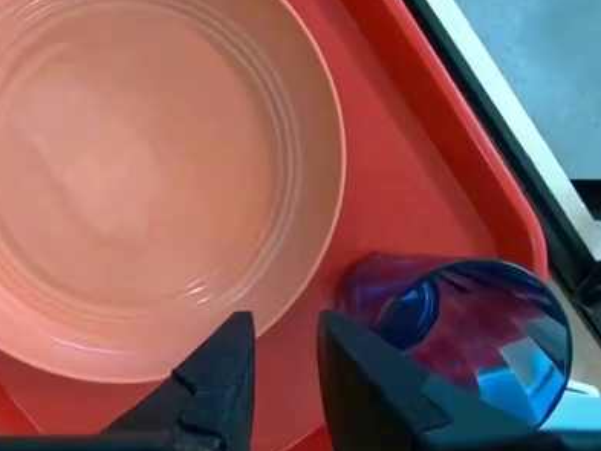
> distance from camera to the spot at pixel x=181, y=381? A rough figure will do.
Its depth is about 7 cm.
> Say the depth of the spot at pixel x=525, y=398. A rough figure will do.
Somewhere near 23 cm.
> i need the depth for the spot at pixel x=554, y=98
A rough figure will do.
That's 126 cm.
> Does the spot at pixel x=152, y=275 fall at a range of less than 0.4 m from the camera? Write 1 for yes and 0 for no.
1
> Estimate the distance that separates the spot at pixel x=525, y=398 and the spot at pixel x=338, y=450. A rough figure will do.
roughly 18 cm
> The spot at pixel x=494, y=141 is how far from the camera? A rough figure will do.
The spot at pixel x=494, y=141 sits about 33 cm away.
